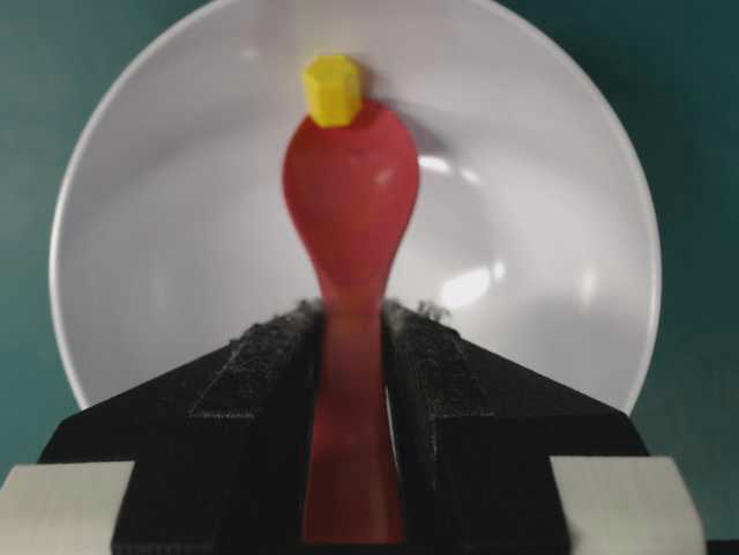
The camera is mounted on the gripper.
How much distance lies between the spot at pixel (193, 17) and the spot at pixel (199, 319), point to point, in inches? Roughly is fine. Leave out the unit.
4
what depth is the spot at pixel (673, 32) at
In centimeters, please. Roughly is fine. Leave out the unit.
25
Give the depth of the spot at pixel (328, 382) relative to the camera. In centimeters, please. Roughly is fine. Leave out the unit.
16
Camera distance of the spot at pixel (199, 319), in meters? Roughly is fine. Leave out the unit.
0.24
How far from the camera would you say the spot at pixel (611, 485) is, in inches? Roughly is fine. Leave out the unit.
3
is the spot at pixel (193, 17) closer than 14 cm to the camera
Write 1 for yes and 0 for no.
0
